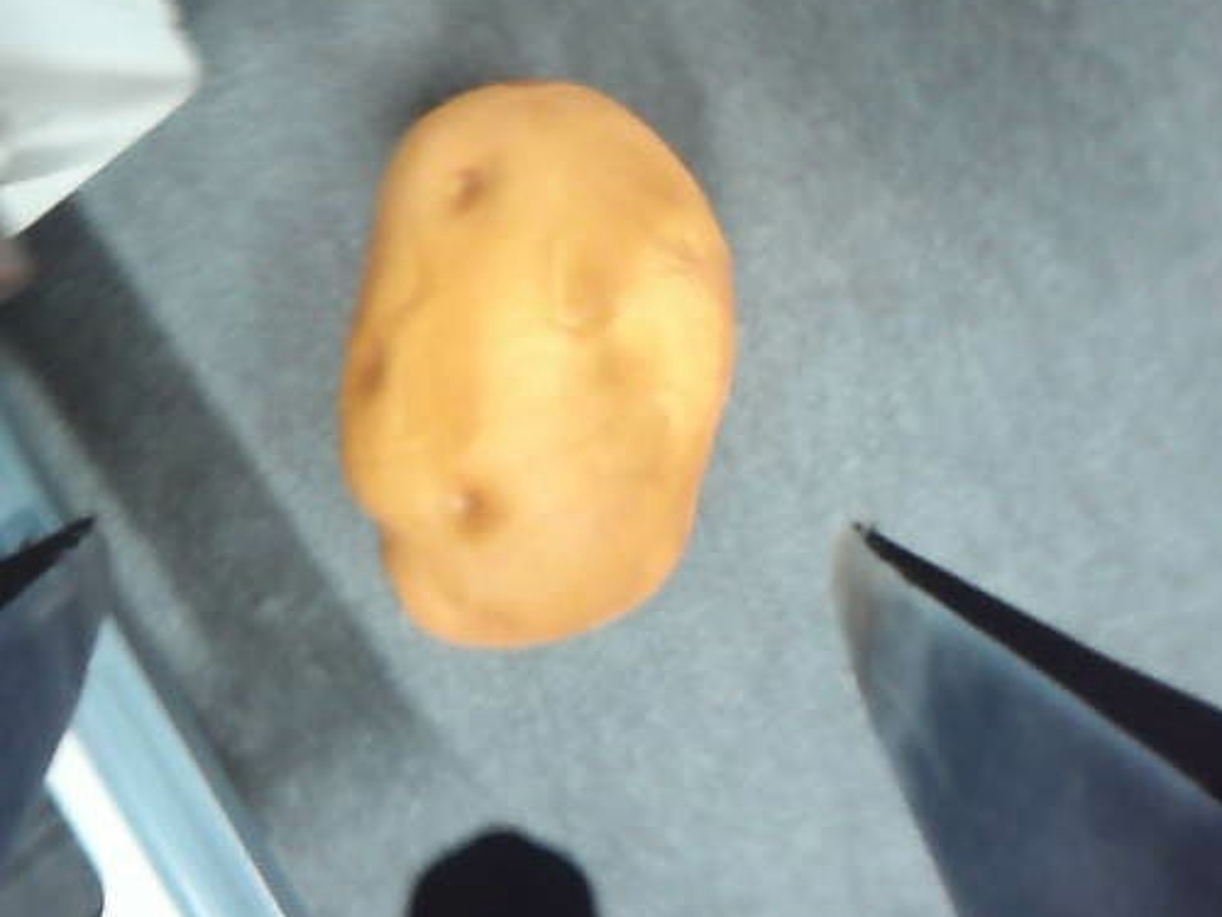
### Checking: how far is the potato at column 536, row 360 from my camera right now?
0.163 meters.

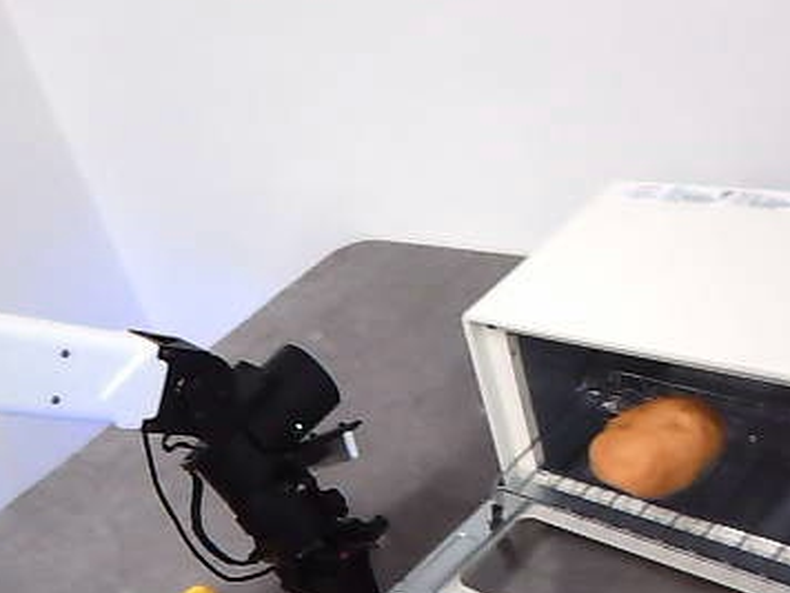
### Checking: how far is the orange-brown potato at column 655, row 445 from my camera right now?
0.677 meters.

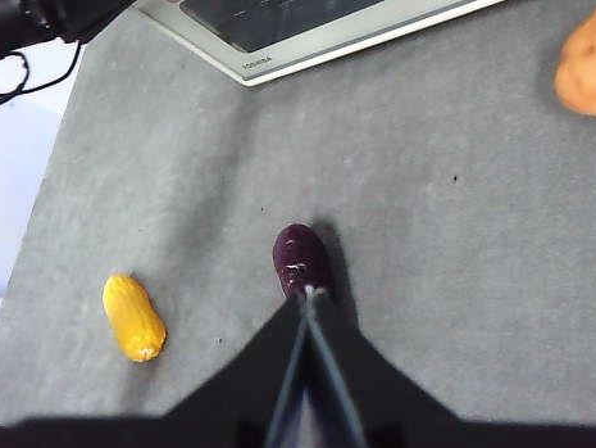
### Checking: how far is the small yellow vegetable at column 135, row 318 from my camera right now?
0.610 meters.

